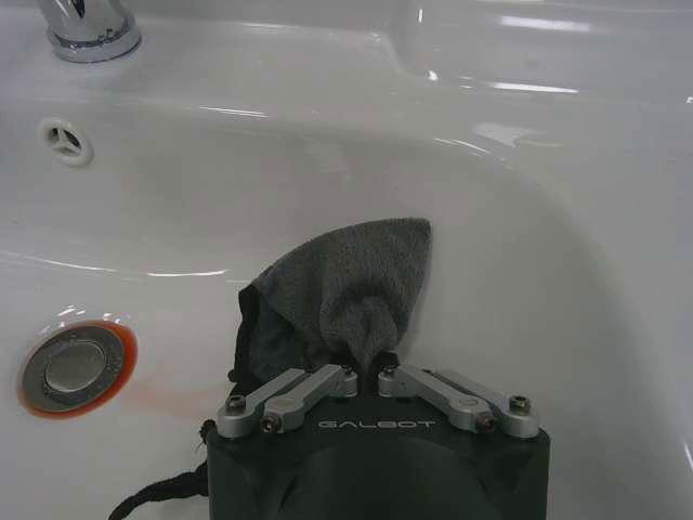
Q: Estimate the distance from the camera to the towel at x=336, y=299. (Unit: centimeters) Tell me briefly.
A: It's 17.8cm away.
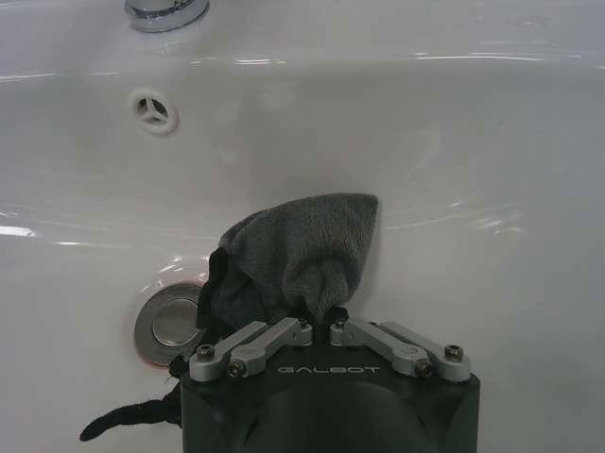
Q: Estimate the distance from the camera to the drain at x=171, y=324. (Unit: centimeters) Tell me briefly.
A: It's 24.1cm away.
